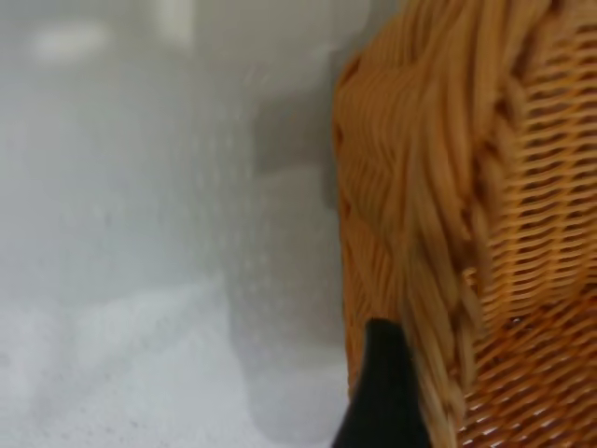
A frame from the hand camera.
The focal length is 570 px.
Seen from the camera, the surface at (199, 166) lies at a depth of 181 mm.
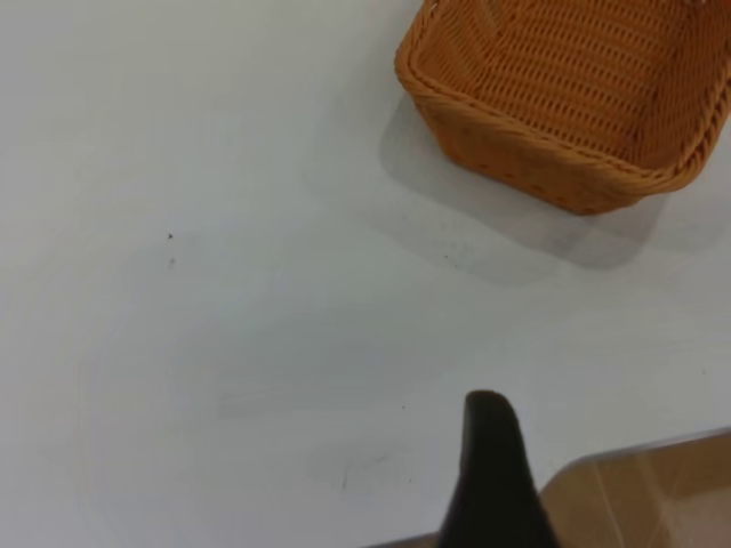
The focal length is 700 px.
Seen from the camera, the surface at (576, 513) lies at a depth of 1411 mm.
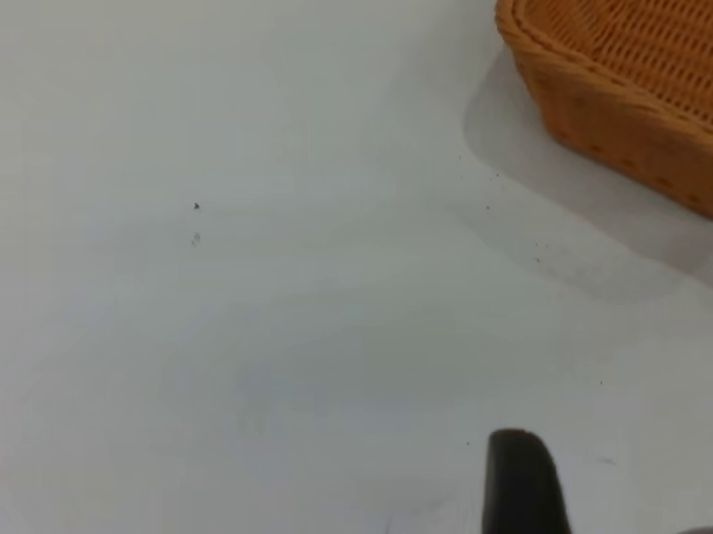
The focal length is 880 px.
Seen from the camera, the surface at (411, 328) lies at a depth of 474 mm.
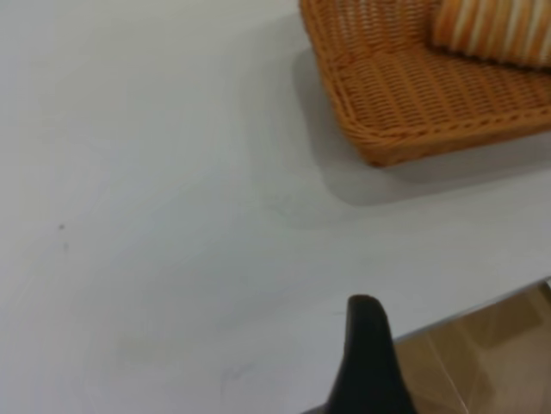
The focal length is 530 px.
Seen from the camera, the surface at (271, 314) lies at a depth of 448 mm.
